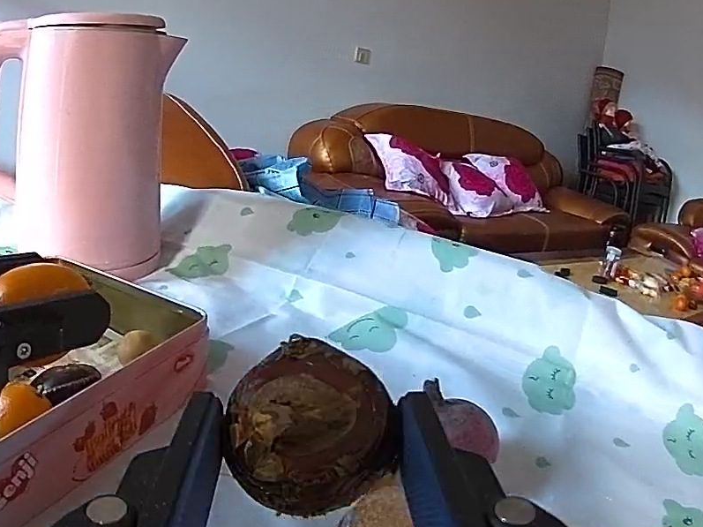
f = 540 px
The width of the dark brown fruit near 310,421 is 3.7 cm.
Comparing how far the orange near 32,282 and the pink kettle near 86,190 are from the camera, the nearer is the orange.
